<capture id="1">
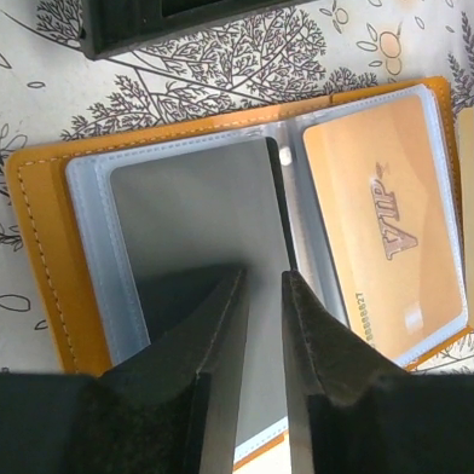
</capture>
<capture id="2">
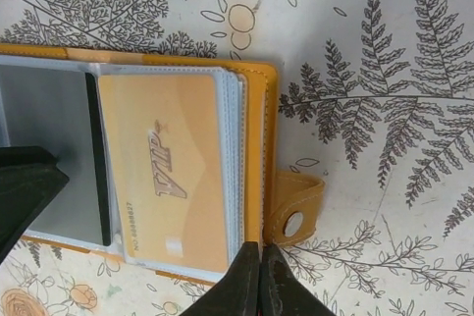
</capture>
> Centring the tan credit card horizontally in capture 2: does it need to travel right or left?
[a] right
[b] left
[a] right
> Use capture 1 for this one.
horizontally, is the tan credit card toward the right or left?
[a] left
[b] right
[b] right
